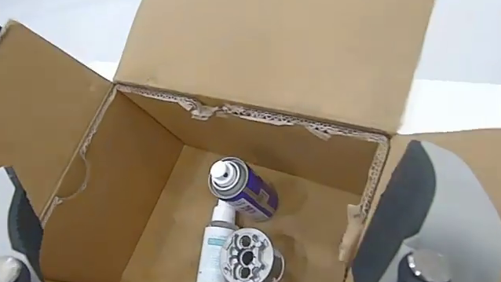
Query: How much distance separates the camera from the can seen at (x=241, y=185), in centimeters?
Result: approx. 35.9 centimeters
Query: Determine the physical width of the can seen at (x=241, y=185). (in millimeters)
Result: approx. 41 millimeters
